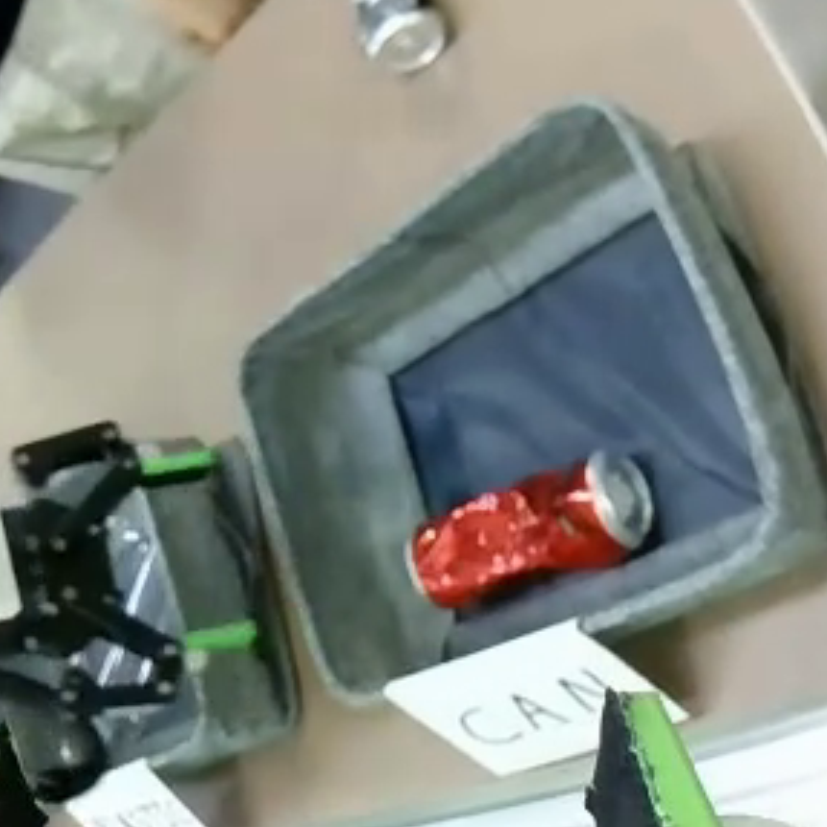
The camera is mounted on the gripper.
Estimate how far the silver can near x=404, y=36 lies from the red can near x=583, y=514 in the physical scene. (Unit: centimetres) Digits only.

32.6

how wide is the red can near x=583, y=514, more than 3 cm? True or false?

True.

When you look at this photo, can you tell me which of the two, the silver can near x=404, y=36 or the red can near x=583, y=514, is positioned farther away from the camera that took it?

silver can

